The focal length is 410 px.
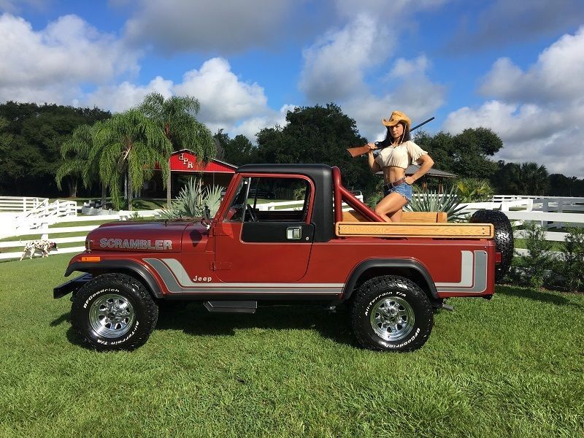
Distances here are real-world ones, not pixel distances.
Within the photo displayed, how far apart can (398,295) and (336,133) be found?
5190 centimetres

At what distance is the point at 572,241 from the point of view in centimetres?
616

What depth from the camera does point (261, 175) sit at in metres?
3.99

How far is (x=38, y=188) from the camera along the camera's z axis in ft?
193

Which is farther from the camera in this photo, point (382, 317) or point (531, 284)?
point (531, 284)

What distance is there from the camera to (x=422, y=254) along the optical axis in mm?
3848

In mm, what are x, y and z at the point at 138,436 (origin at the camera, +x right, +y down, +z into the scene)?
(-1012, 1430, 2666)

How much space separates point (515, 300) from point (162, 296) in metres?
4.71

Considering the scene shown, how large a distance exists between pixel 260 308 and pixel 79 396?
8.46 feet

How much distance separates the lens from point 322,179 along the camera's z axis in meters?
3.97

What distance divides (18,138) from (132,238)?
62.3 m

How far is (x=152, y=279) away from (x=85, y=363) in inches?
36.3

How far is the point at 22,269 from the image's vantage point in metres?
8.75

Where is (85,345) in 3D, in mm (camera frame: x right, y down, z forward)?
(-2058, 1259, 4027)

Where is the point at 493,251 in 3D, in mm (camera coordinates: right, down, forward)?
(1894, 306, 3814)

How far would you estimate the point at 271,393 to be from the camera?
313cm

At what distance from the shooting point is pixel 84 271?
4113mm

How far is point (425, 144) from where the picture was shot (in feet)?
157

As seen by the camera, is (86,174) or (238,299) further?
(86,174)

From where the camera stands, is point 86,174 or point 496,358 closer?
point 496,358

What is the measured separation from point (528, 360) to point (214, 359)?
2876 mm

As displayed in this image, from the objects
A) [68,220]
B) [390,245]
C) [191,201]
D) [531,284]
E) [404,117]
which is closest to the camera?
[390,245]

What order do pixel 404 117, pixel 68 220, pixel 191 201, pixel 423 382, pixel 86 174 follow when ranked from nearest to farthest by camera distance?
pixel 423 382, pixel 404 117, pixel 191 201, pixel 68 220, pixel 86 174
